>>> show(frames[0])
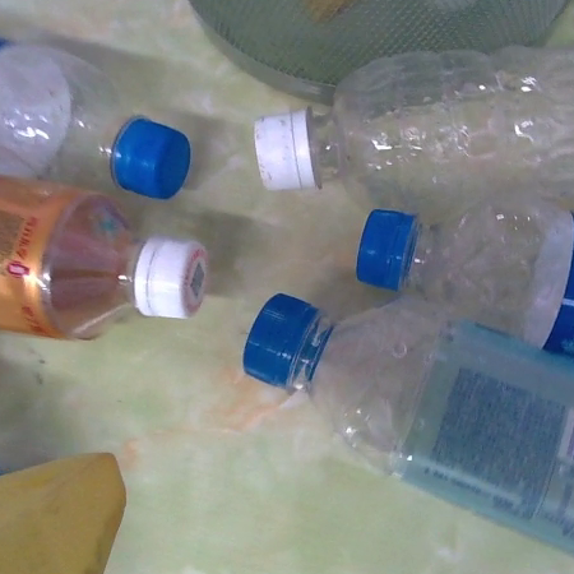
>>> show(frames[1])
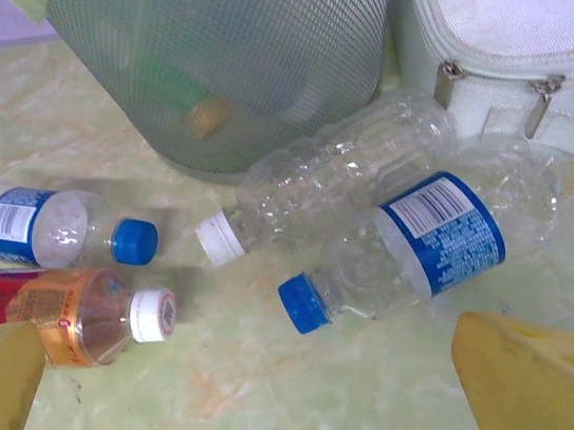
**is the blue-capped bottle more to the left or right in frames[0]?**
right

